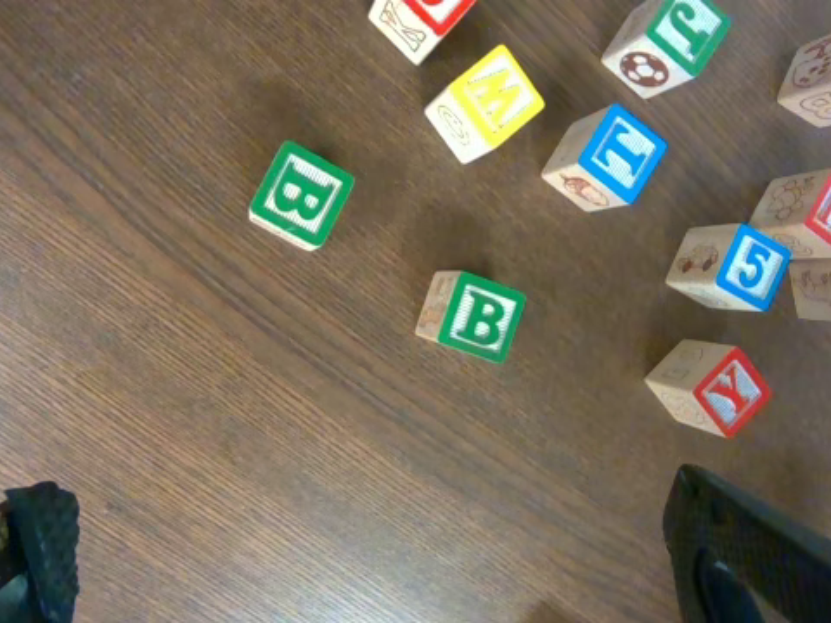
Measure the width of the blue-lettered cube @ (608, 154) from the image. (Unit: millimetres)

39 mm

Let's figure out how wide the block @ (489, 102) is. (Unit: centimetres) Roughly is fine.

4 cm

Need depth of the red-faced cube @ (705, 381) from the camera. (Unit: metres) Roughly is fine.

0.24 m

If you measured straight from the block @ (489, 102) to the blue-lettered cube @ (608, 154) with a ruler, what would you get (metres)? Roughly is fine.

0.05 m

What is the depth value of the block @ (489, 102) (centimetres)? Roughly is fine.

22 cm

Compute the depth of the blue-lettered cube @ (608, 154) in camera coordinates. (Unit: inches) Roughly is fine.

9 in

